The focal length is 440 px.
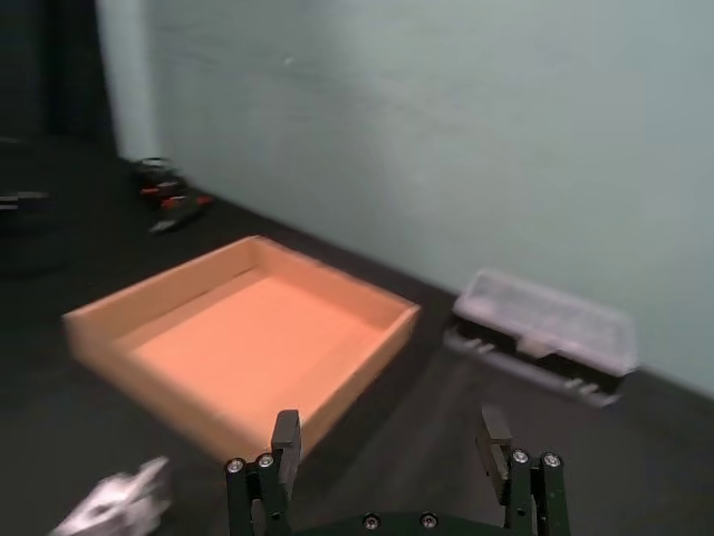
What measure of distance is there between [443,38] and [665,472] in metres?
0.624

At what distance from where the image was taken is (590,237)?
66.2cm

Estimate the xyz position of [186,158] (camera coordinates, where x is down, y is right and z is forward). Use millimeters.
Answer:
(-273, -416, 1076)

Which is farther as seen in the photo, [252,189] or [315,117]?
[252,189]

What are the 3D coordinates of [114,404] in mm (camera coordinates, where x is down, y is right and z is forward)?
(96, -171, 309)

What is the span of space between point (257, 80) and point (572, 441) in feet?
2.734

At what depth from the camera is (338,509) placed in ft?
0.880

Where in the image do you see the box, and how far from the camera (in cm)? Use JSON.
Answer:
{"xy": [157, 385], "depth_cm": 29.1}

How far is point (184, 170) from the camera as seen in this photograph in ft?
3.604

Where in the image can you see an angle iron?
(117,504)

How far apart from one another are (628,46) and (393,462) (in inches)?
23.25

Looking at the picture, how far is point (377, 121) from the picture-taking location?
2.557 feet

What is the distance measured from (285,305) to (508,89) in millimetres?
473

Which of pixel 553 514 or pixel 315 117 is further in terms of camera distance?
pixel 315 117

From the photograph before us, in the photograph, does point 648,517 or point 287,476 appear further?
point 648,517

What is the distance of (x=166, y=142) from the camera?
109.5cm

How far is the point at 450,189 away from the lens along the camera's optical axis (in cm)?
75.4

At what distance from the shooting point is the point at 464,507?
0.284m

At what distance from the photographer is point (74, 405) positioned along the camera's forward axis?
11.93 inches
